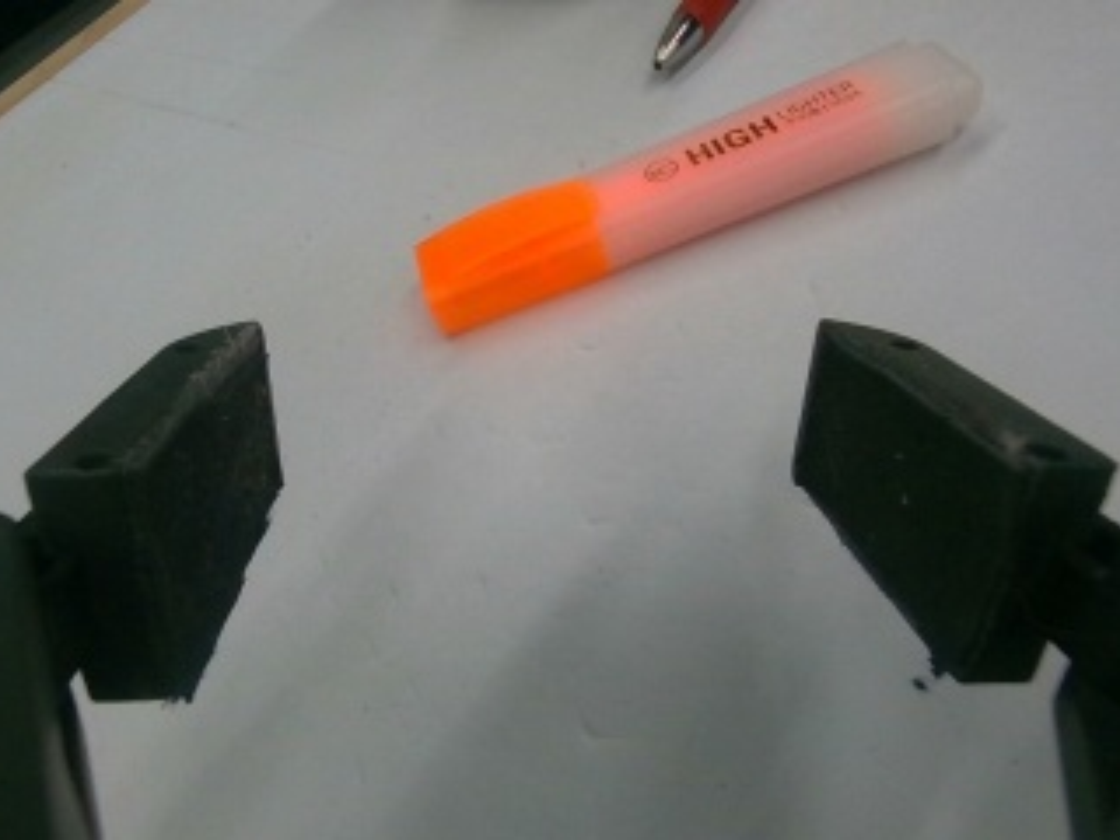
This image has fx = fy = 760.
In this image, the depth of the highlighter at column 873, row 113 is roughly 15.3 cm.
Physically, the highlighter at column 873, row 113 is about 12.0 cm in length.
